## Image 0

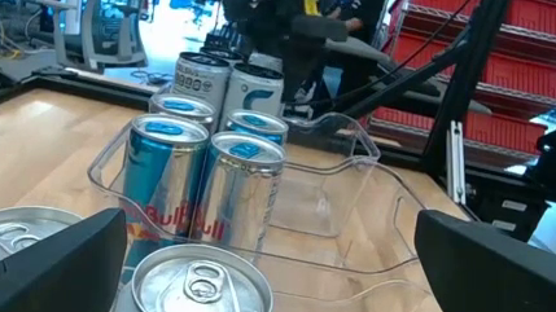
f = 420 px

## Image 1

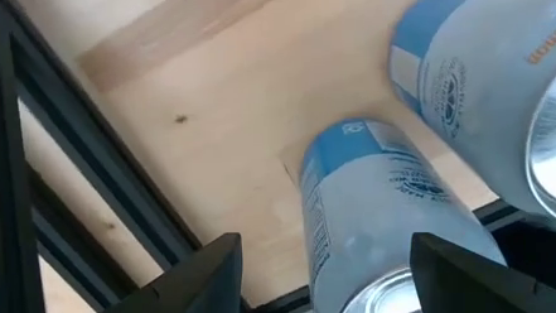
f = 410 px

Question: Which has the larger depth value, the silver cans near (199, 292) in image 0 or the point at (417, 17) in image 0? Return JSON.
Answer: {"estimate": "point at (417, 17) in image 0"}

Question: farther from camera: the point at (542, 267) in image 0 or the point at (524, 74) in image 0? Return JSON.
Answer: {"estimate": "point at (524, 74) in image 0"}

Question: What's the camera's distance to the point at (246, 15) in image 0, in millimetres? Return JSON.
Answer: {"estimate_mm": 452}

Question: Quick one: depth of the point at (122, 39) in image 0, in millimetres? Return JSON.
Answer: {"estimate_mm": 2209}

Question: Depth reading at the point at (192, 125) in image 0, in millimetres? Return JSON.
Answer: {"estimate_mm": 294}

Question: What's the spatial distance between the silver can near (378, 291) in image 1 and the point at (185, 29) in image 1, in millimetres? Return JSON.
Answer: {"estimate_mm": 162}

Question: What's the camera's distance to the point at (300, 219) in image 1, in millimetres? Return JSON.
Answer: {"estimate_mm": 260}

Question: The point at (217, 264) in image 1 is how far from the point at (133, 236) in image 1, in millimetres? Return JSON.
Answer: {"estimate_mm": 183}

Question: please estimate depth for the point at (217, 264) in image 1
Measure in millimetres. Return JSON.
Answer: {"estimate_mm": 82}

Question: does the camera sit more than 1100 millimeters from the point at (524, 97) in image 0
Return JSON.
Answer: {"estimate": true}

